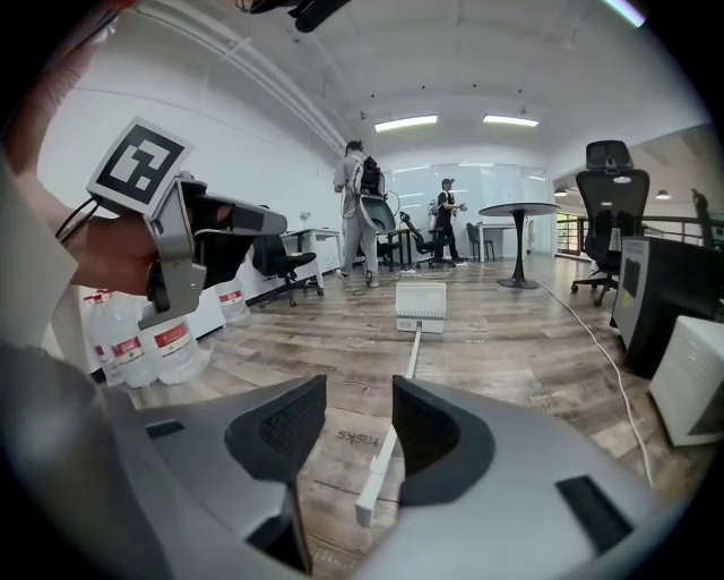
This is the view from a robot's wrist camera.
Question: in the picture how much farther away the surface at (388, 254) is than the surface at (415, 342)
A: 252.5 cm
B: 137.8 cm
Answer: A

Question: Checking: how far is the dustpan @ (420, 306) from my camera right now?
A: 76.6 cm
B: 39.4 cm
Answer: A

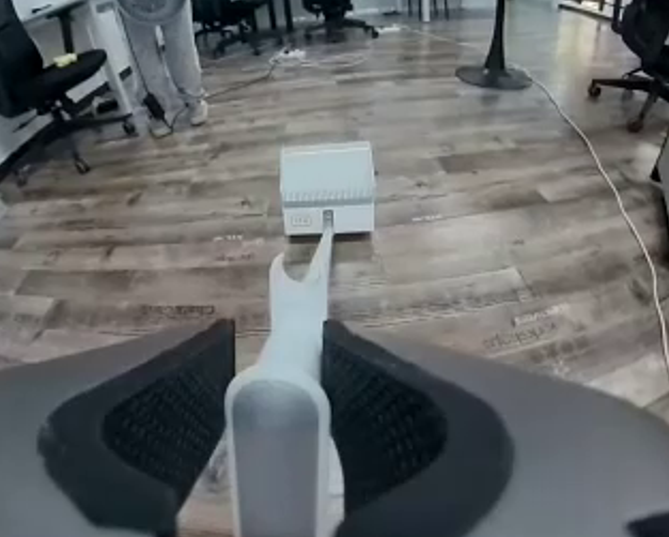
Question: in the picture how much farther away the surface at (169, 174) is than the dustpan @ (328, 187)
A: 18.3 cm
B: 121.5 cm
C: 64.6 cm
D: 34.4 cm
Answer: D

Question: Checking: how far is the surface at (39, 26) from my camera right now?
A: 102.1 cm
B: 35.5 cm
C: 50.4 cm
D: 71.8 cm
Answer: A

